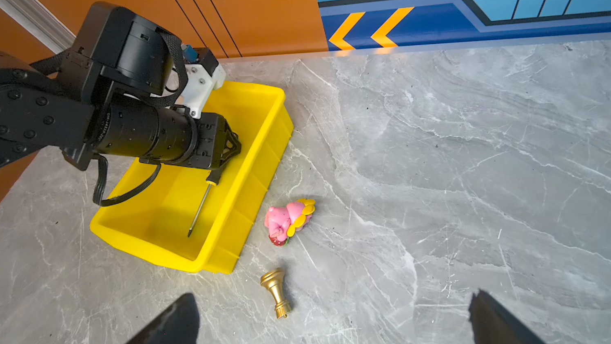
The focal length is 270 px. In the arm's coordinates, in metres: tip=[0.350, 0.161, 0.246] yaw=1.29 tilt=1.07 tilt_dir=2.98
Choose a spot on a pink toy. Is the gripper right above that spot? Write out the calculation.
Pink toy: pixel (284, 219)
Spot straight below the gripper: (380, 332)
Offset right in the picture ~ -0.101 m
Offset up in the picture ~ 0.108 m
Picture right, in the arm's axes = (cos(yaw), sin(yaw)) = (cos(1.29), sin(1.29)) = (0.277, 0.961)
Picture up, in the arm's axes = (-sin(yaw), cos(yaw)) = (-0.961, 0.277)
Move = offset right * picture right + offset up * picture up = -0.101 * (0.277, 0.961) + 0.108 * (-0.961, 0.277) = (-0.132, -0.067) m
New position = tip + move = (0.350, 0.161) + (-0.132, -0.067) = (0.218, 0.094) m
Length of the move = sqrt((-0.132)**2 + (-0.067)**2) = 0.148 m
Lined up (within 0.02 m)? 0.148 >= 0.02, so no
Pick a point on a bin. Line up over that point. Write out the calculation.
Bin: pixel (143, 226)
Spot straight below the gripper: (380, 332)
Offset right in the picture ~ -0.326 m
Offset up in the picture ~ 0.126 m
Picture right, in the arm's axes = (cos(yaw), sin(yaw)) = (cos(1.29), sin(1.29)) = (0.277, 0.961)
Picture up, in the arm's axes = (-sin(yaw), cos(yaw)) = (-0.961, 0.277)
Move = offset right * picture right + offset up * picture up = -0.326 * (0.277, 0.961) + 0.126 * (-0.961, 0.277) = (-0.211, -0.278) m
New position = tip + move = (0.350, 0.161) + (-0.211, -0.278) = (0.139, -0.117) m
Length of the move = sqrt((-0.211)**2 + (-0.278)**2) = 0.349 m
Lined up before the move (within 0.02 m)? 0.349 >= 0.02, so no
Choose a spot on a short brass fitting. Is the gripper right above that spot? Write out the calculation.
Short brass fitting: pixel (273, 278)
Spot straight below the gripper: (380, 332)
Offset right in the picture ~ -0.113 m
Offset up in the picture ~ 0.049 m
Picture right, in the arm's axes = (cos(yaw), sin(yaw)) = (cos(1.29), sin(1.29)) = (0.277, 0.961)
Picture up, in the arm's axes = (-sin(yaw), cos(yaw)) = (-0.961, 0.277)
Move = offset right * picture right + offset up * picture up = -0.113 * (0.277, 0.961) + 0.049 * (-0.961, 0.277) = (-0.078, -0.095) m
New position = tip + move = (0.350, 0.161) + (-0.078, -0.095) = (0.272, 0.066) m
Length of the move = sqrt((-0.078)**2 + (-0.095)**2) = 0.123 m
Lined up (within 0.02 m)? 0.123 >= 0.02, so no
